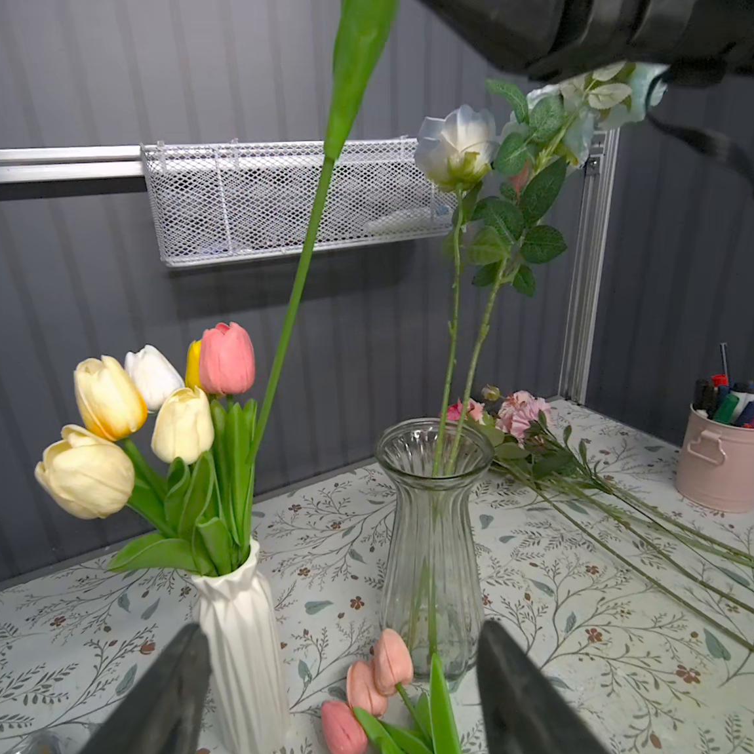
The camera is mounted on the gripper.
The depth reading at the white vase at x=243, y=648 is 324 millimetres.
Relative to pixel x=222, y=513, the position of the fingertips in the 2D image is lower.
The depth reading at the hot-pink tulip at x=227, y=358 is 273 millimetres.
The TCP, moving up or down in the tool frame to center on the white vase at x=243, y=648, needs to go 215 millimetres down.
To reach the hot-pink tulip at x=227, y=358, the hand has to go left.
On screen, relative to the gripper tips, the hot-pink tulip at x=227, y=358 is higher.
